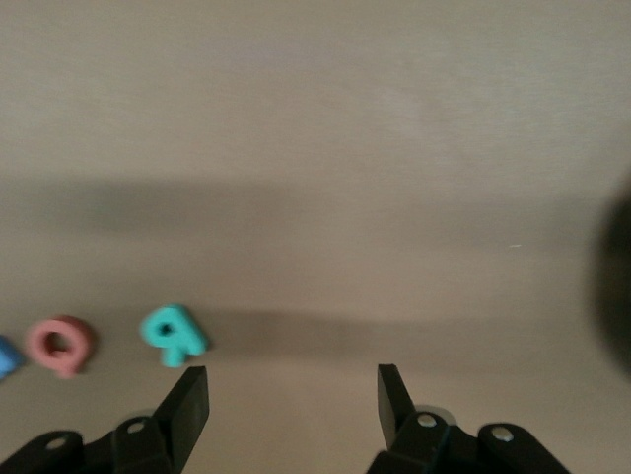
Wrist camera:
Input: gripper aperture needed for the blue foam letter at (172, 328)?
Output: 2.6 cm
